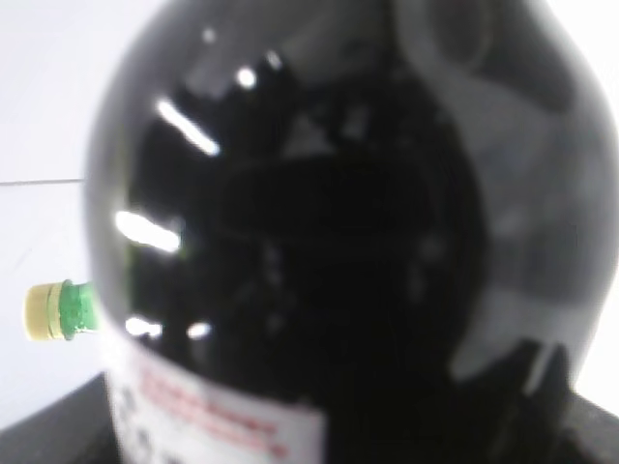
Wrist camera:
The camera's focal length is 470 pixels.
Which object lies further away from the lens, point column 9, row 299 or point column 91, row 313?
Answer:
Looks like point column 9, row 299.
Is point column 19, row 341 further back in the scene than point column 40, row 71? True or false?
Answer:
True
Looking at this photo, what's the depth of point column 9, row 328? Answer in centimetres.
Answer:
Roughly 40.1 centimetres from the viewpoint.
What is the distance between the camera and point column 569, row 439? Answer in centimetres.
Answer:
Estimated at 6.8 centimetres.
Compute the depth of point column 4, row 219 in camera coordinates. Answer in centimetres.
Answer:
37.4 centimetres.
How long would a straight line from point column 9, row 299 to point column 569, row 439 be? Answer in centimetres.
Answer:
Estimated: 43.4 centimetres.
